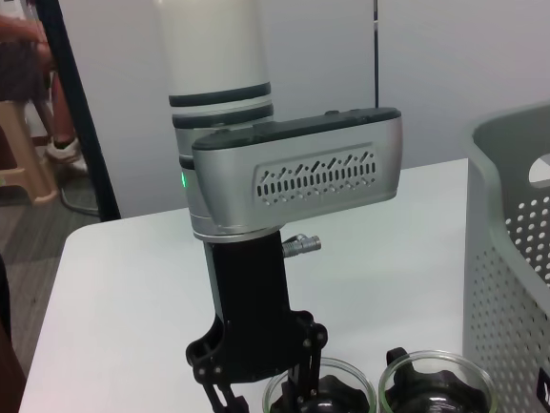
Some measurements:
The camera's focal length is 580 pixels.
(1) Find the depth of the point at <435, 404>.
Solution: 0.417 metres
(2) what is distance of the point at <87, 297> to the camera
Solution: 0.590 metres
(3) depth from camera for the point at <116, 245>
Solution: 0.664 metres
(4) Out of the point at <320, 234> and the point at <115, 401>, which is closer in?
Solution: The point at <115, 401>
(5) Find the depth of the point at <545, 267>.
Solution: 0.459 metres
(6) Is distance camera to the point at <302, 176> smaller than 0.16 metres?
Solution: No
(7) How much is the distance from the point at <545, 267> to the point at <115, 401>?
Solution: 0.359 metres
